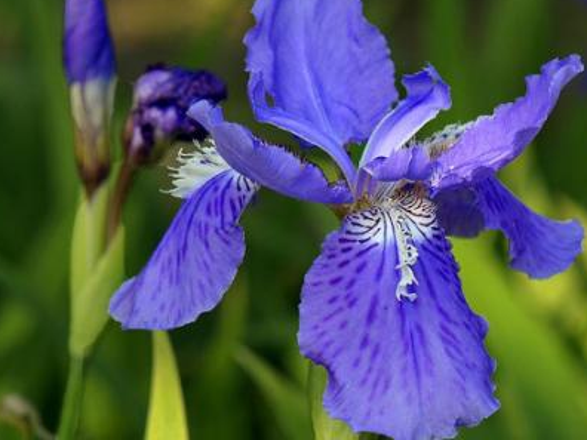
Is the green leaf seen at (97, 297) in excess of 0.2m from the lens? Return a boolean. True
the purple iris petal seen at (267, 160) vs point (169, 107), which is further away Point (169, 107)
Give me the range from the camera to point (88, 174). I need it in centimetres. 47.2cm
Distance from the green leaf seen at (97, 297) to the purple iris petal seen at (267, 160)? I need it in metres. 0.074m
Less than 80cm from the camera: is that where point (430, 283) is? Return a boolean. True
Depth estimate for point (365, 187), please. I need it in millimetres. 429mm
